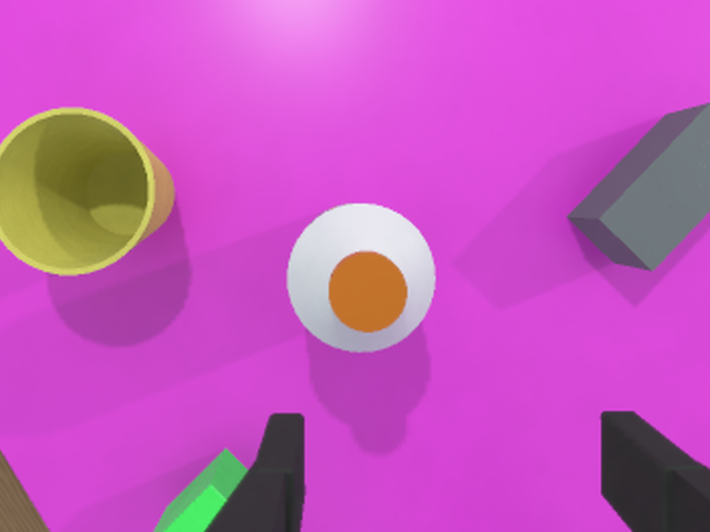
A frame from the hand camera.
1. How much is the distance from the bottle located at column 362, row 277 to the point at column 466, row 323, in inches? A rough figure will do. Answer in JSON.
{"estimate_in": 7}
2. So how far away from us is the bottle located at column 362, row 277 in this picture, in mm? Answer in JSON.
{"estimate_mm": 241}
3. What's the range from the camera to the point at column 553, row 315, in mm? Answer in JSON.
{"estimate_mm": 410}
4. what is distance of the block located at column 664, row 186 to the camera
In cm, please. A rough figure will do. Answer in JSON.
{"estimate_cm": 36}
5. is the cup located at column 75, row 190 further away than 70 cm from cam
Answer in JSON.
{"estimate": false}
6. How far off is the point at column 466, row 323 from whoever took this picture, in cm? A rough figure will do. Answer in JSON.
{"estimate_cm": 41}
